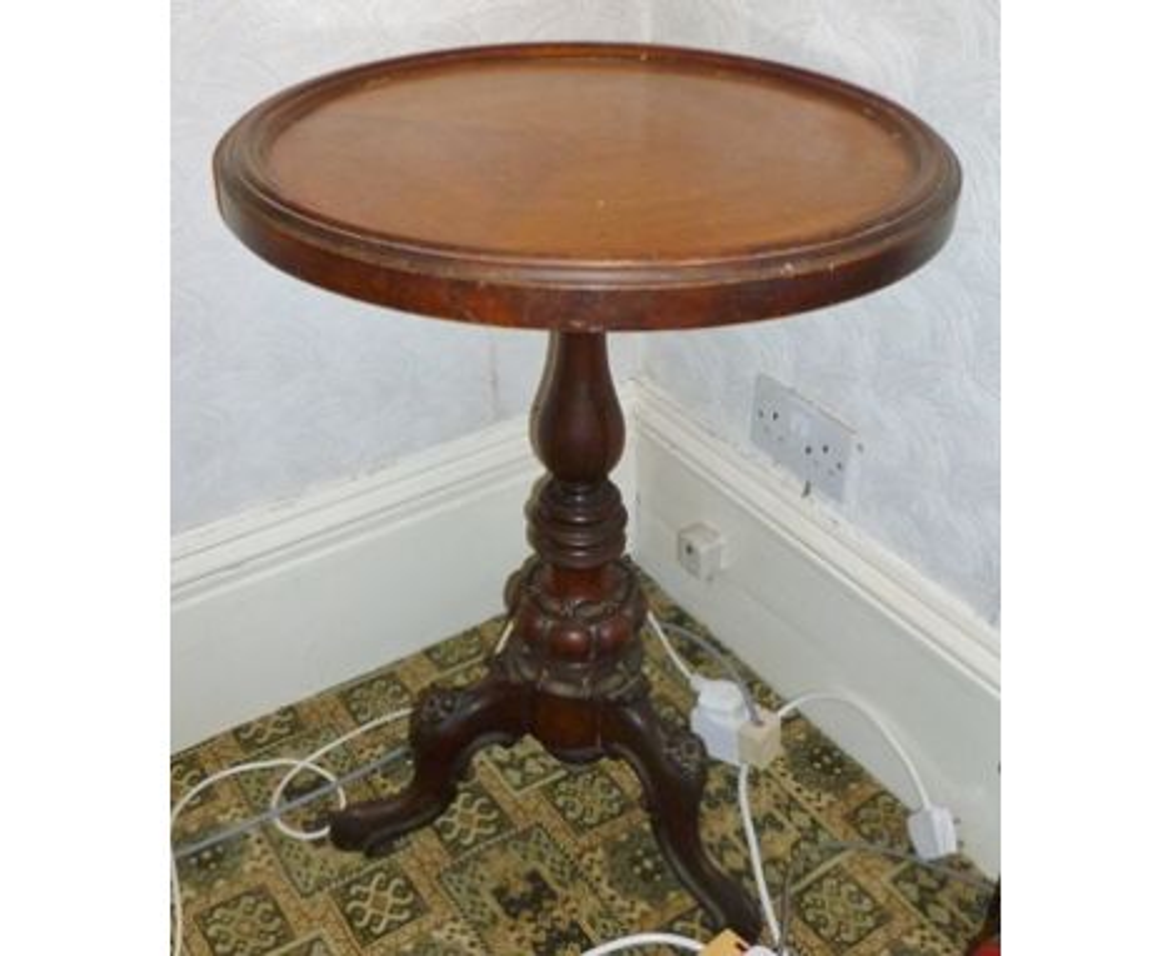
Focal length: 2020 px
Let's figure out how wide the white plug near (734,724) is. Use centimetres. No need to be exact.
I'd say 5 centimetres.

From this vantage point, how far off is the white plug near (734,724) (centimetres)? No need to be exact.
About 181 centimetres.

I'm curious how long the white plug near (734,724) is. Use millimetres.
100 millimetres end to end.

